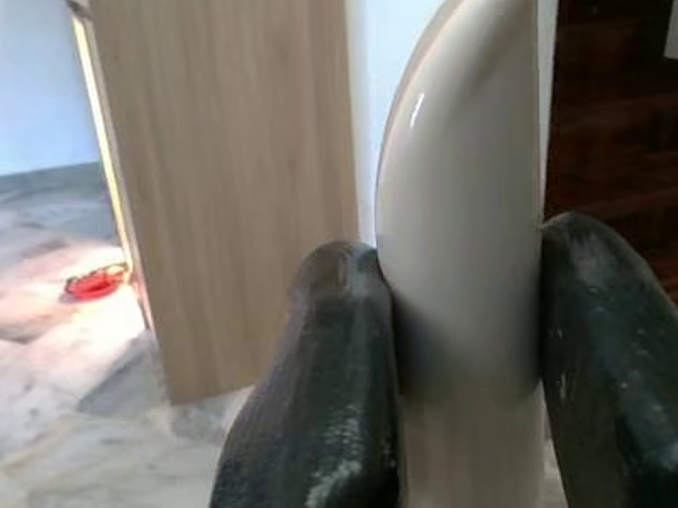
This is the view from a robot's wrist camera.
What's the distance to the dustpan handle near 468,236 from the camera position? (Unit: inches)
Answer:
3 in.
What's the spatial distance between the point at 29,407 and the dustpan handle near 468,236? (Unit: inches)
Answer:
61 in.
Quick one: depth of the point at 309,12? (Unit: inches)
Answer:
49 in.
Give an estimate of the distance between the point at 126,46 and the point at 363,307. (Unit: inches)
Answer:
48 in.
Is the point at 363,307 nearer the camera than the point at 126,46, or is it the reverse?
Answer:
The point at 363,307.
